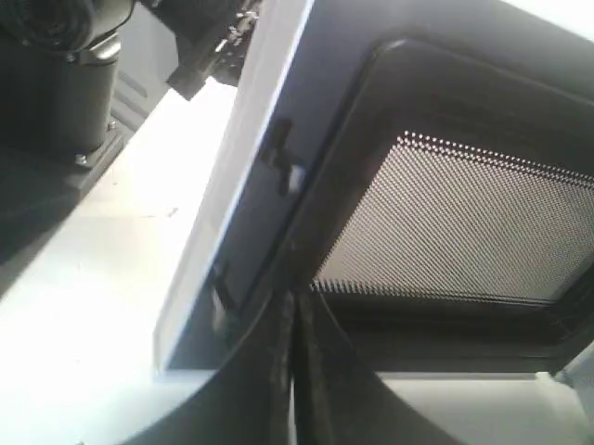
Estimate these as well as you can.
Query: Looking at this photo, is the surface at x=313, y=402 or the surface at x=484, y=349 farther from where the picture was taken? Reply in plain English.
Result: Comparing the surface at x=484, y=349 and the surface at x=313, y=402, the more distant object is the surface at x=484, y=349.
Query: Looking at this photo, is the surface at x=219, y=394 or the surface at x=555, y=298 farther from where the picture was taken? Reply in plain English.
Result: Comparing the surface at x=555, y=298 and the surface at x=219, y=394, the more distant object is the surface at x=555, y=298.
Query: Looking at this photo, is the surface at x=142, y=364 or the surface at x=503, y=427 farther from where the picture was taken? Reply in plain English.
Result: Comparing the surface at x=503, y=427 and the surface at x=142, y=364, the more distant object is the surface at x=503, y=427.
